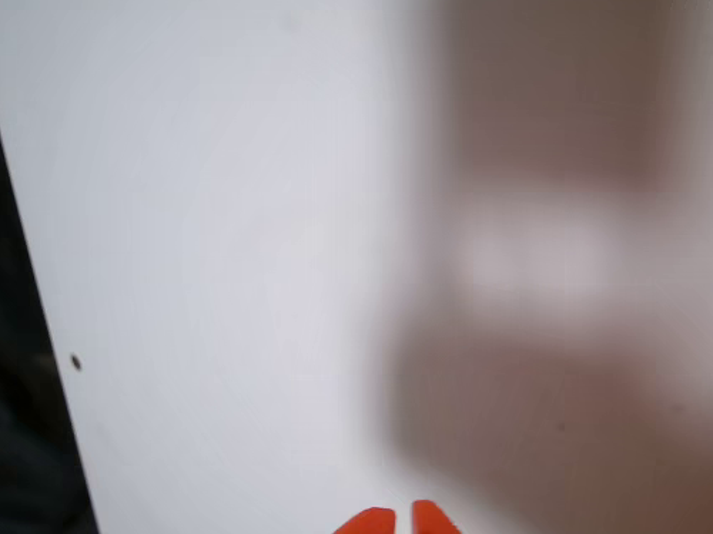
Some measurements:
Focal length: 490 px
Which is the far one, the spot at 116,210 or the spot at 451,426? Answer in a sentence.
Between the spot at 451,426 and the spot at 116,210, the one that lies farther from the camera is the spot at 116,210.
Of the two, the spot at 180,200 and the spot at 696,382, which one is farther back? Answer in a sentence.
Between the spot at 180,200 and the spot at 696,382, the object deeper in the scene is the spot at 180,200.
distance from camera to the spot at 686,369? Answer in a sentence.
The spot at 686,369 lies at roughly 8.0 centimeters from the camera.
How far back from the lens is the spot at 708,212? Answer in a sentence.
The distance between the lens and the spot at 708,212 is 7.1 centimeters.
